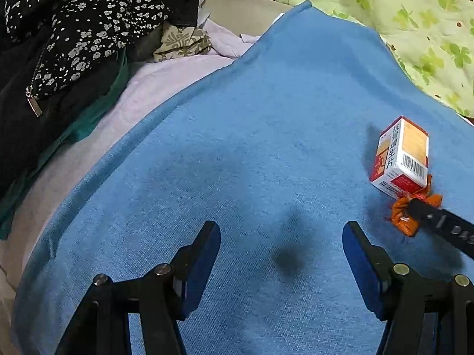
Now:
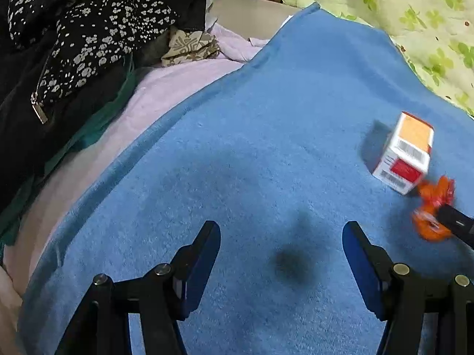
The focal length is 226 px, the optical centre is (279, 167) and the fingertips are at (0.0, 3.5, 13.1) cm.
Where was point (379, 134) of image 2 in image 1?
[371, 132]
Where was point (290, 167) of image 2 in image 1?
[282, 162]
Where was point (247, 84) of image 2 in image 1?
[239, 79]
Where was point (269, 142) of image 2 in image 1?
[260, 137]
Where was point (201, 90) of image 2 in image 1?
[192, 84]
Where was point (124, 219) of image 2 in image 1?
[116, 210]
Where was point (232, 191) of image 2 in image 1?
[223, 184]
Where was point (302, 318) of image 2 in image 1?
[288, 307]
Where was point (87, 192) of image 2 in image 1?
[80, 184]
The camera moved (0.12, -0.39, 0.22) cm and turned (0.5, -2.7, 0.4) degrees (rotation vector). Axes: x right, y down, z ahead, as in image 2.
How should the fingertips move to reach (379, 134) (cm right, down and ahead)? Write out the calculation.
Match in image 1: (371, 132)
Lens distortion: small
Corrected for the turn = (371, 132) rotated by (-0.5, 2.7, -0.4) degrees = (383, 133)
Shift in x = 383 - 379 = 4 px, too small to triangulate
Estimated depth ~ 28.2 cm
Right of the camera ~ 13.5 cm
Down from the camera ~ -4.5 cm
Offset = (right, down, depth) - fingertips = (13.5, -4.5, 28.2) - (0.0, 3.5, 13.1) = (13.5, -8.0, 15.1) cm
If I closed now, would that point be between the fingertips? no
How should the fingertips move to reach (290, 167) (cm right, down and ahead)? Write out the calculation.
Match in image 1: (282, 162)
Lens distortion: small
Corrected for the turn = (282, 162) rotated by (-0.5, 2.7, -0.4) degrees = (293, 164)
Shift in x = 293 - 290 = 3 px, too small to triangulate
Estimated depth ~ 21.9 cm
Right of the camera = (x - centre x) * depth / focal length = (290 - 279) * 21.9 / 226 = 1.1 cm
Down from the camera = (y - centre y) * depth / focal length = (167 - 167) * 21.9 / 226 = 0.0 cm
Offset = (right, down, depth) - fingertips = (1.1, 0.0, 21.9) - (0.0, 3.5, 13.1) = (1.1, -3.5, 8.8) cm
If I closed now, would that point be between the fingertips? no
